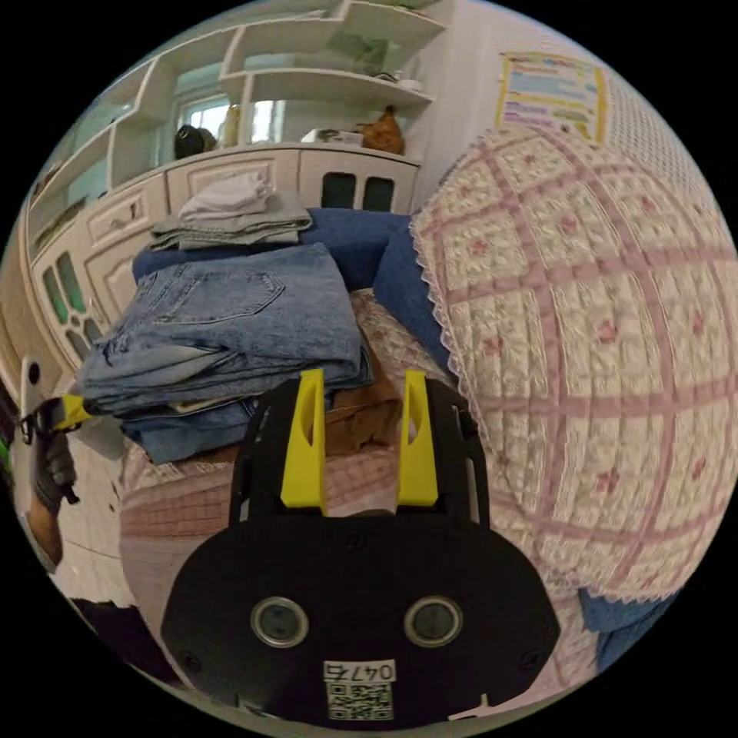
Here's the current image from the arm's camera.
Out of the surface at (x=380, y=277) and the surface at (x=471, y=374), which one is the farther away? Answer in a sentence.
Looking at the surface at (x=380, y=277) and the surface at (x=471, y=374), the one further back is the surface at (x=380, y=277).

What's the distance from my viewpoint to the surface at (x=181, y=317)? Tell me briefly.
The surface at (x=181, y=317) sits 33.0 cm from the camera.

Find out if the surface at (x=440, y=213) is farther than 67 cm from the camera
No.

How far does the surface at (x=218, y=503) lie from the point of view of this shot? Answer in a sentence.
From the lens, the surface at (x=218, y=503) is about 27.4 cm away.

